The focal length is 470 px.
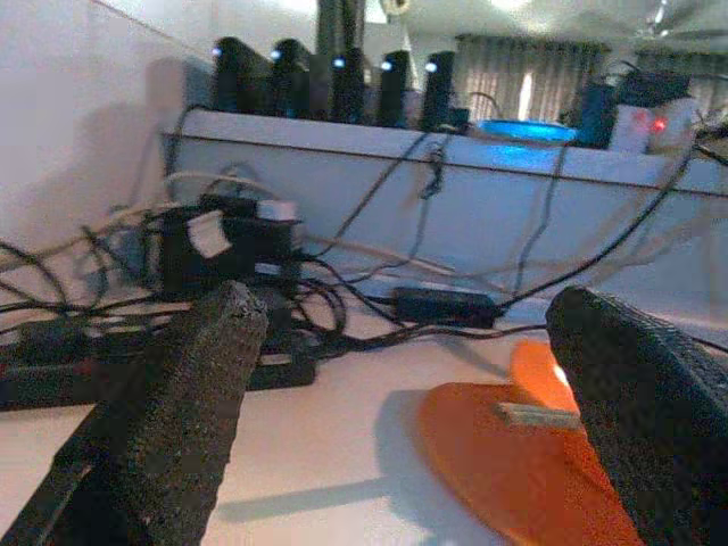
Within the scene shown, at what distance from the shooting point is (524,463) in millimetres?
304

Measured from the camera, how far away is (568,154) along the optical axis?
546mm

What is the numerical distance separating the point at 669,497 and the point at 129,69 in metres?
0.655

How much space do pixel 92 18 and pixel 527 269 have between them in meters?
0.577

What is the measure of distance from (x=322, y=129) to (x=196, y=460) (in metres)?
0.565

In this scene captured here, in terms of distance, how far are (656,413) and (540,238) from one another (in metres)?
0.543

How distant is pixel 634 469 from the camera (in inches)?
2.81

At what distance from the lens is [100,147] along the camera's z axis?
0.526m

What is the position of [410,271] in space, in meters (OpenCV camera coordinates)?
(0.053, -0.003, 0.618)

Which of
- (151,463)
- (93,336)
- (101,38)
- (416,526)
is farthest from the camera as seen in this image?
(101,38)

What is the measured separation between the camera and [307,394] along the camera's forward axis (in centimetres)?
38.3

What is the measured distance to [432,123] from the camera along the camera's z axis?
59.1cm

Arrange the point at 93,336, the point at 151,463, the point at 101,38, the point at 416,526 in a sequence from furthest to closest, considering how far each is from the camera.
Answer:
1. the point at 101,38
2. the point at 93,336
3. the point at 416,526
4. the point at 151,463

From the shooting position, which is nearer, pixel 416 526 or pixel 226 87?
pixel 416 526

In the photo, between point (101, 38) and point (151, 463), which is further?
point (101, 38)

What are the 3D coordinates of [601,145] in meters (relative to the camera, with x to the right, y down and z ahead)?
(0.305, -0.170, 0.604)

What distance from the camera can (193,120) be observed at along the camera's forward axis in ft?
2.030

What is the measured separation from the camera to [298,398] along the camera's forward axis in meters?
0.374

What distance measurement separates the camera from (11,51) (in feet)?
1.343

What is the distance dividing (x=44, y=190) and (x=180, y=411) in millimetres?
510

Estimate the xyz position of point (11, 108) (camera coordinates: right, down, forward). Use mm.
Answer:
(-330, -152, 418)

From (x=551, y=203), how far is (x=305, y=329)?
336 mm

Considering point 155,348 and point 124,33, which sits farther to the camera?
point 124,33
